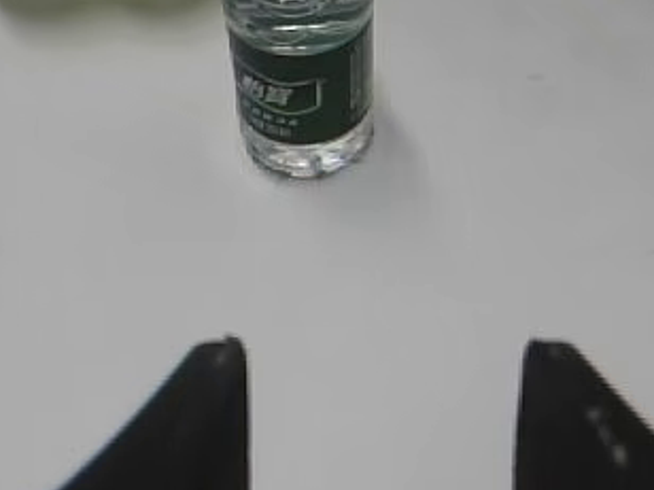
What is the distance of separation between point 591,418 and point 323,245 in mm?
330

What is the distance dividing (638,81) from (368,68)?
140mm

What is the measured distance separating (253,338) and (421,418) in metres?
0.071

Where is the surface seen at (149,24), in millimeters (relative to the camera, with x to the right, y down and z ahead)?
(-87, -108, 507)

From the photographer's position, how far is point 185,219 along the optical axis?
0.436 m

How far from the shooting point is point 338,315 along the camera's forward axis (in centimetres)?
40.8

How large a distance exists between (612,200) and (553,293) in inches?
2.18

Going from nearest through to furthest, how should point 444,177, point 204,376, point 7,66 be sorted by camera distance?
1. point 204,376
2. point 444,177
3. point 7,66

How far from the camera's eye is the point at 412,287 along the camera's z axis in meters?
0.415

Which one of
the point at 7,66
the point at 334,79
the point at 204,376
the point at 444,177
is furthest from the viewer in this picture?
the point at 7,66

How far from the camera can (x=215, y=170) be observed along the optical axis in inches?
17.79

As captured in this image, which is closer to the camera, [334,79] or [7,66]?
[334,79]

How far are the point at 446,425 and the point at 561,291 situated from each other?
0.242 feet

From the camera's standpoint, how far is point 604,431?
0.315 feet

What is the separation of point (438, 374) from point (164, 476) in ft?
1.012

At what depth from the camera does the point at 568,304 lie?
408 millimetres

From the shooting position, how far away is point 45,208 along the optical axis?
1.450ft

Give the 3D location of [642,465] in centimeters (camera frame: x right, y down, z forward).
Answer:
(2.7, 1.9, 9.1)

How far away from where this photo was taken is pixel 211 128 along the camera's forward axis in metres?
0.466

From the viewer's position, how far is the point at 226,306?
41.2 centimetres

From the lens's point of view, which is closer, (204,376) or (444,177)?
(204,376)

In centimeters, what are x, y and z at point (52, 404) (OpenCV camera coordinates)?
(-9.9, 5.7, 39.0)
